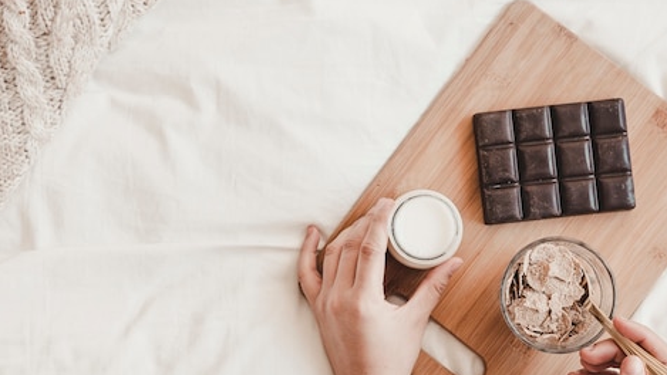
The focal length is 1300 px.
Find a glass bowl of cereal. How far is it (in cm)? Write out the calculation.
Position in the image: (556, 294)
Edge pixels: (532, 347), (579, 242)
Size in the image = √((579 - 532)² + (347 - 242)²) = 115 px
Actual size ≈ 8.8 cm
Distance from the camera = focal length · actual size / size in the image = 1300 · 8.8 / 115 = 99.5 cm
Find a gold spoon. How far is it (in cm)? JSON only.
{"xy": [627, 344], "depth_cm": 94.4}
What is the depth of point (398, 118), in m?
1.051
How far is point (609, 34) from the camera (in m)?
1.054
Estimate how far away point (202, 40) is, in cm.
105.1
